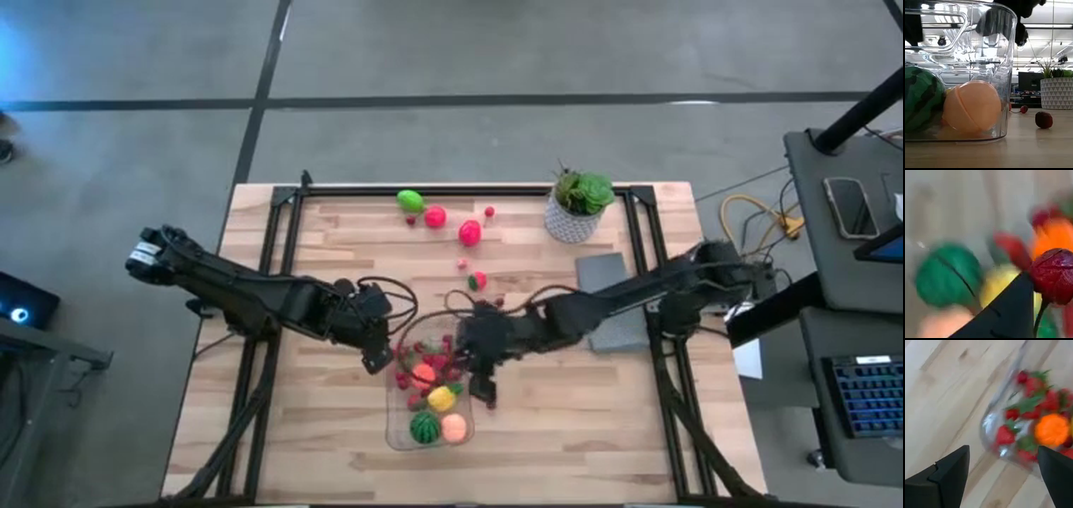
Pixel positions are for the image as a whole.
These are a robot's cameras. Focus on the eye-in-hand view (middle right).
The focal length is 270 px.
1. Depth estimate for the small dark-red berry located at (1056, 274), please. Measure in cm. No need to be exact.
Its depth is about 10 cm.
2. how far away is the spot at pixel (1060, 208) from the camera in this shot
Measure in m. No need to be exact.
Depth: 0.25 m.
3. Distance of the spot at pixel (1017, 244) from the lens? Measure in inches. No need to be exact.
10 in.
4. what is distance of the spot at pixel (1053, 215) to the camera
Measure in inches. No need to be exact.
Roughly 10 in from the viewpoint.
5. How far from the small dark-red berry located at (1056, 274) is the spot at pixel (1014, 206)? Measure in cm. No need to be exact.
Close to 22 cm.
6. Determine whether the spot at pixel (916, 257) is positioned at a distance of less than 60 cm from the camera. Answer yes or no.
yes
